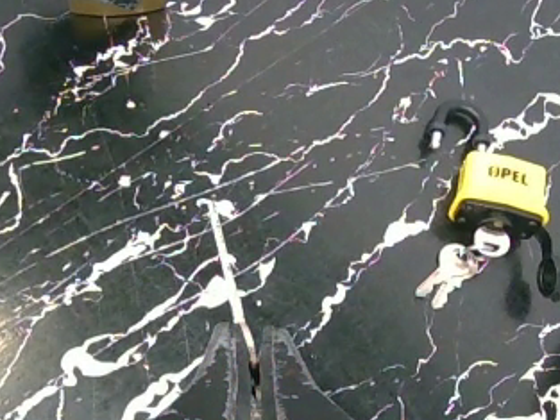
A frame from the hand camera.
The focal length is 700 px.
| shallower of the spot at pixel (449, 385) and the spot at pixel (537, 8) | the spot at pixel (449, 385) |
| range the spot at pixel (501, 131) to the spot at pixel (145, 403) | 0.26 m |
| the spot at pixel (414, 152) depth from viewpoint | 0.42 m |
| camera-to-spot at pixel (510, 301) distance | 0.38 m |
| the spot at pixel (117, 260) camera depth | 0.36 m |
| nearer the camera, the spot at pixel (145, 403) or the spot at pixel (501, 131) | the spot at pixel (145, 403) |
